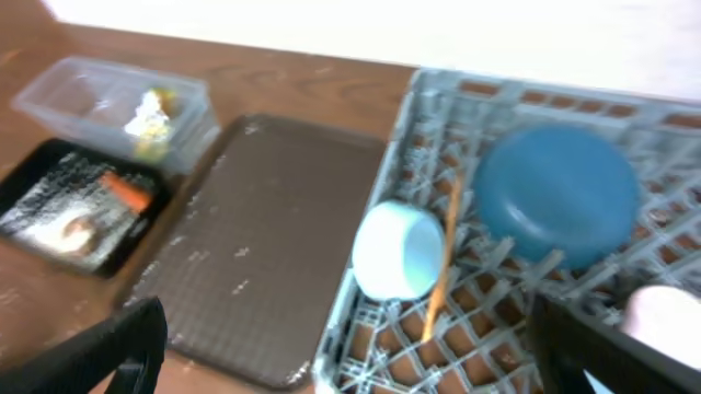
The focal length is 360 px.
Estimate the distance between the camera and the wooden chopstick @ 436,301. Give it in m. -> 0.418 m
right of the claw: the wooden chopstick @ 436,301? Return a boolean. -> true
